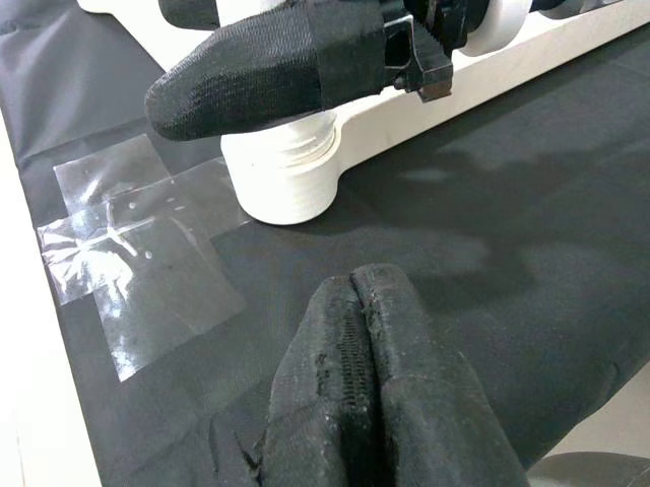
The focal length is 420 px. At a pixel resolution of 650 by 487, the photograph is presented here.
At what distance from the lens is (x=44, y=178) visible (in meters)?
0.233

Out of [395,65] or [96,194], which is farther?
[96,194]

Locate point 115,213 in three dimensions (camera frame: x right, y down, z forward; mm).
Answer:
(-112, -18, 212)

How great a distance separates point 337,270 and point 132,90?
212mm

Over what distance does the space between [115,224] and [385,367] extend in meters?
0.188

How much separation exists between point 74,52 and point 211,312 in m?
0.278

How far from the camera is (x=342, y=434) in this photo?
0.057 m

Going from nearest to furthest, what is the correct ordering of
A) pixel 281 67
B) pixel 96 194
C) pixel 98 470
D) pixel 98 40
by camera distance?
pixel 281 67 < pixel 98 470 < pixel 96 194 < pixel 98 40

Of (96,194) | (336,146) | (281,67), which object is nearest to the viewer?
(281,67)

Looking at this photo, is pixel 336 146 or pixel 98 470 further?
pixel 336 146

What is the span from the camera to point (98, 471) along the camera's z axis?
14.3 cm

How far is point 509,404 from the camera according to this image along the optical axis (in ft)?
0.502

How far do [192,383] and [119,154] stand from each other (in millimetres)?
154

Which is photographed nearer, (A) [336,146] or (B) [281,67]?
(B) [281,67]

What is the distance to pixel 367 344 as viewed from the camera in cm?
6.9

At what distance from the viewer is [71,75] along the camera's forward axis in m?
0.299

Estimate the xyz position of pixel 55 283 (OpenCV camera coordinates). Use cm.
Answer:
(-12.9, 1.7, 19.1)

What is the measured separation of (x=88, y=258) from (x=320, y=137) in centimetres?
12.5

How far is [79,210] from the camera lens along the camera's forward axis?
0.704 feet

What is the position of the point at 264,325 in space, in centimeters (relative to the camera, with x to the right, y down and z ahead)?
(-2.8, 3.2, 17.2)

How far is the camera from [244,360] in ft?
0.535

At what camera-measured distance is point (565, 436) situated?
17.1 cm
